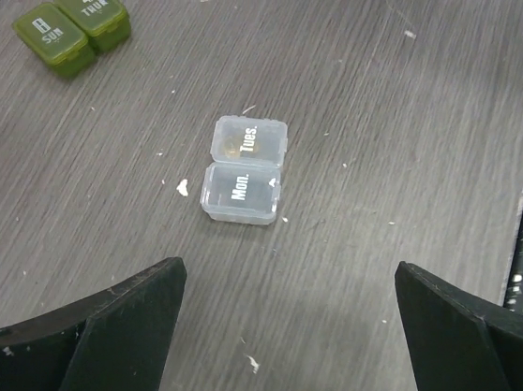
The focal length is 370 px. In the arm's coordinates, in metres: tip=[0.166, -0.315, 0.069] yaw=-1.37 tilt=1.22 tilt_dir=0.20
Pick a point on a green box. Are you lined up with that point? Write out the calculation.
Green box: at (45, 30)
Spot straight below the gripper: (289, 289)
Gap right in the image ≈ -0.147 m
Gap up in the image ≈ 0.147 m
Image right, in the arm's axes = (cos(yaw), sin(yaw)) = (cos(-1.37), sin(-1.37)) = (0.199, -0.980)
Image up, in the arm's axes = (-sin(yaw), cos(yaw)) = (0.980, 0.199)
Move = gap right · image right + gap up · image up = -0.147 · (0.199, -0.980) + 0.147 · (0.980, 0.199) = (0.115, 0.173) m
New position = tip + move = (0.166, -0.315) + (0.115, 0.173) = (0.281, -0.142) m
Length of the move = √(0.115² + 0.173²) = 0.208 m
Lined up (within 0.02 m)? 0.208 ≥ 0.02, so no
